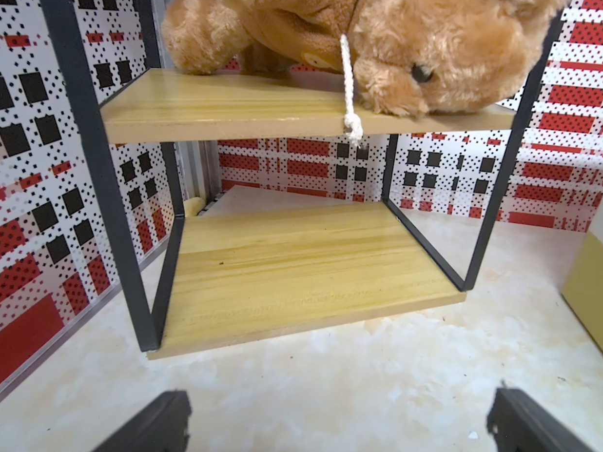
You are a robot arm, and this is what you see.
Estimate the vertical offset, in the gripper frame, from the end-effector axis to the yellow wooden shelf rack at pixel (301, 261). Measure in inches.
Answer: 4.3 inches down
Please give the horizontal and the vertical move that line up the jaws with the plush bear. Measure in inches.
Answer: 0.8 inches right / 4.2 inches up
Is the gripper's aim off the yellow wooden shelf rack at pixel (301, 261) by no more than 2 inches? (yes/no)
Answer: no
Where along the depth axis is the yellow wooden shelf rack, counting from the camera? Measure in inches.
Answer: roughly 14.0 inches
